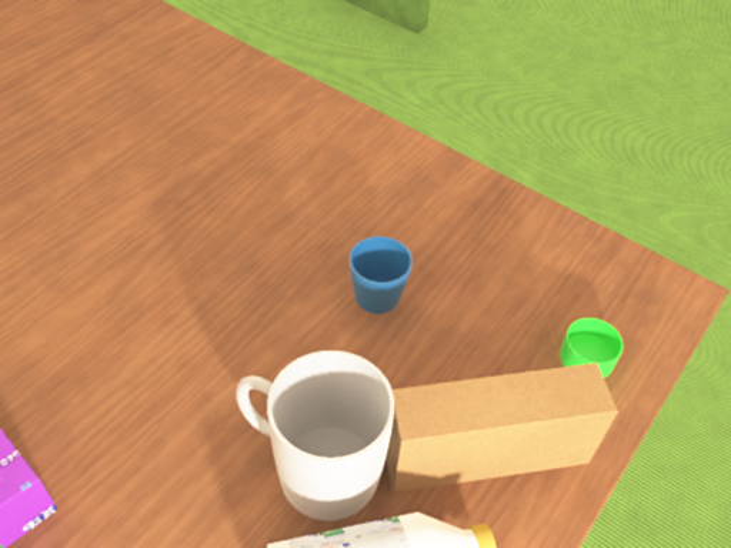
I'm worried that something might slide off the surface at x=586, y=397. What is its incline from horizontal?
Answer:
0°
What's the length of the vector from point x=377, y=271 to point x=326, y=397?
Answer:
18.9 cm
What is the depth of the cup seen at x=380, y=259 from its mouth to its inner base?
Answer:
5.2 cm
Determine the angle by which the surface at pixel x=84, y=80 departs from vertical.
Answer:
90°
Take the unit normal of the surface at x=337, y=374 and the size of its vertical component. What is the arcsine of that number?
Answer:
1°
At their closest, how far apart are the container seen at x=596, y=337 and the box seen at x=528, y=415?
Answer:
4.6 cm
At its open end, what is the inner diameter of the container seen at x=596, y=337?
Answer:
5.0 cm
